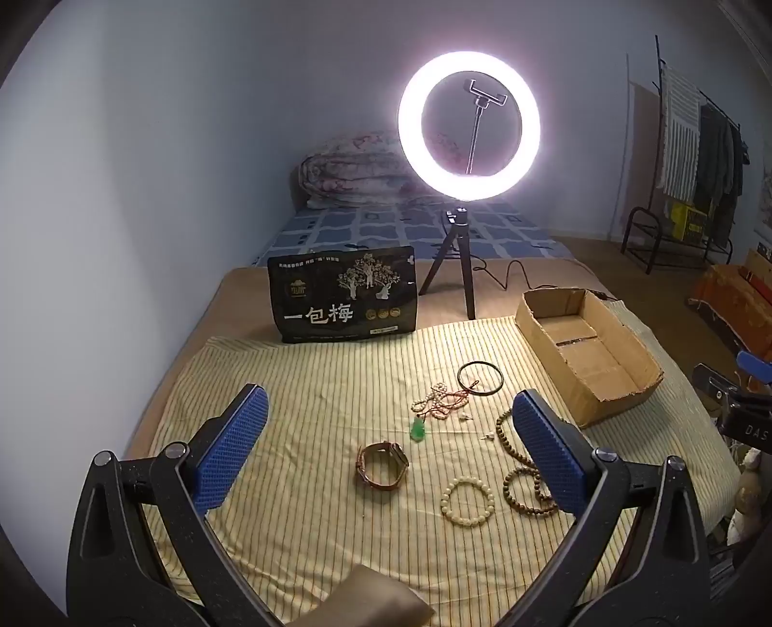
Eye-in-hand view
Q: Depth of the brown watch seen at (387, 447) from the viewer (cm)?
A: Depth: 31.2 cm.
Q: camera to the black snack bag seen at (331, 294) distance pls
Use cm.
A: Somewhere near 46.2 cm.
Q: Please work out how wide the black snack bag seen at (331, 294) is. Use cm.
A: Maybe 14.5 cm.
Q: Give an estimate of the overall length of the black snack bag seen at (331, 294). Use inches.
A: It's 9.1 in long.
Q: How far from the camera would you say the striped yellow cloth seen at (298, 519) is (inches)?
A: Close to 9.6 in.
